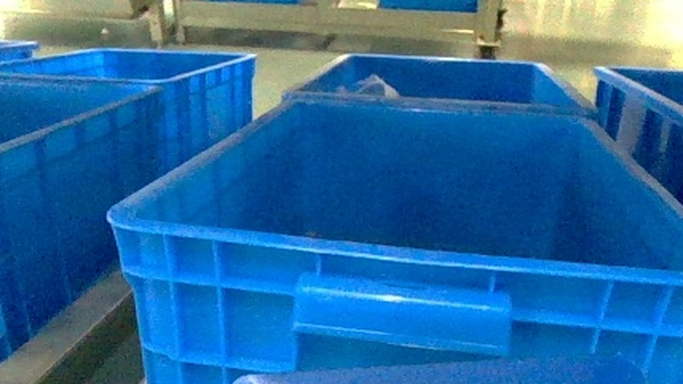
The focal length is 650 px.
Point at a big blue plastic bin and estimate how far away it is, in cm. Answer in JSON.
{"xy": [513, 85], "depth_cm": 107.4}
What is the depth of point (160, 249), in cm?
32.7
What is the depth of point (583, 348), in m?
0.307
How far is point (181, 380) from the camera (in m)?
0.353
